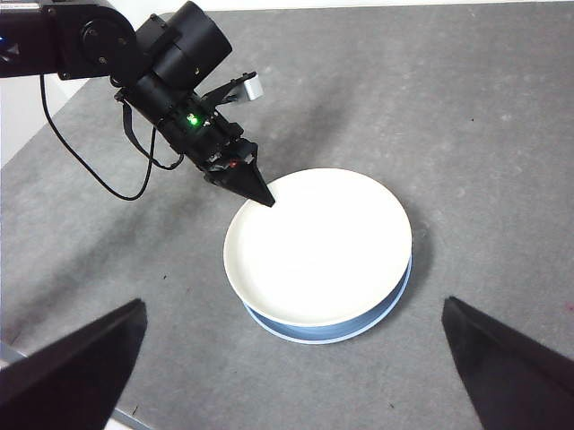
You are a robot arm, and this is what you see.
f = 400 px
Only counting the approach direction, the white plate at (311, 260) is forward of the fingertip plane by 293 mm.
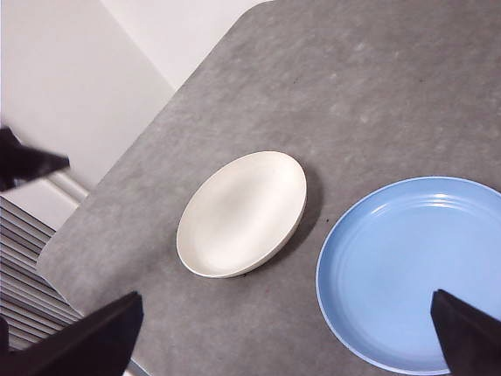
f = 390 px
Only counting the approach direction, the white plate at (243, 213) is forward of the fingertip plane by 390 mm.
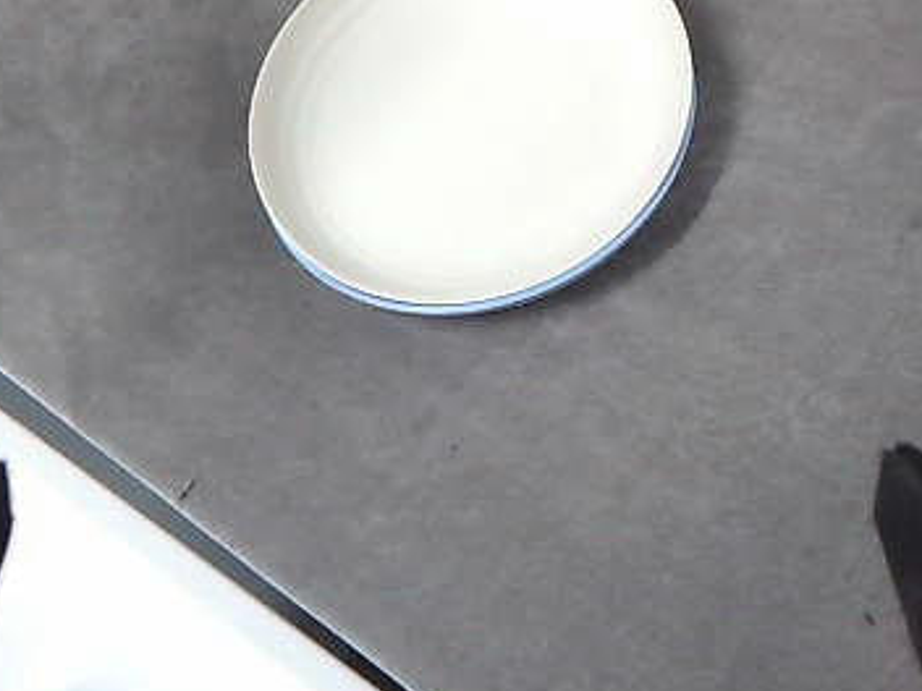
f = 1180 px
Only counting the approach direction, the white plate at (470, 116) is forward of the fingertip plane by 416 mm.
